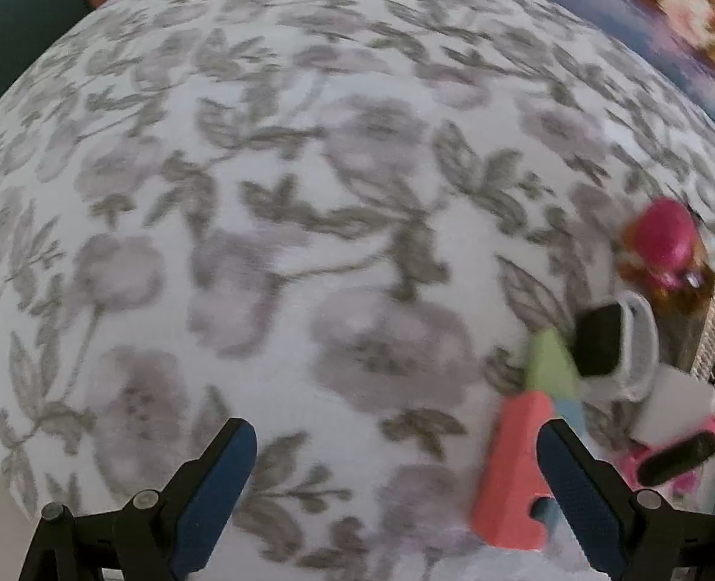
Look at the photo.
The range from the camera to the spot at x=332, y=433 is 148 mm.
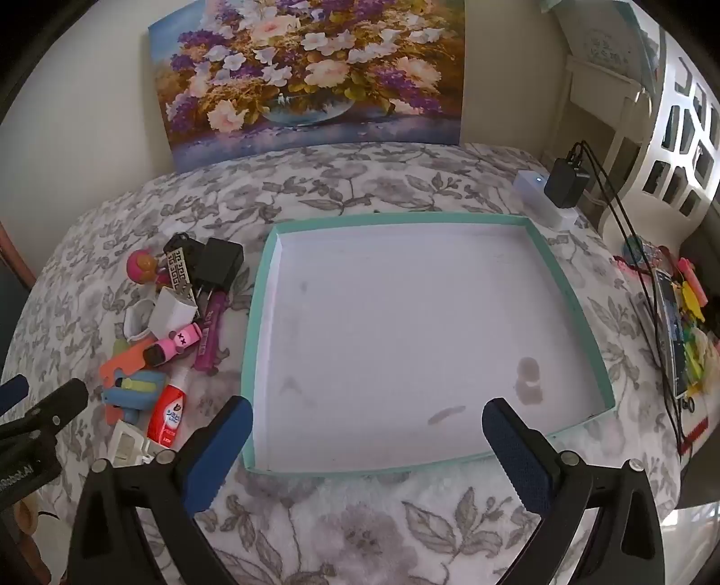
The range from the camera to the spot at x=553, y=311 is 232 mm.
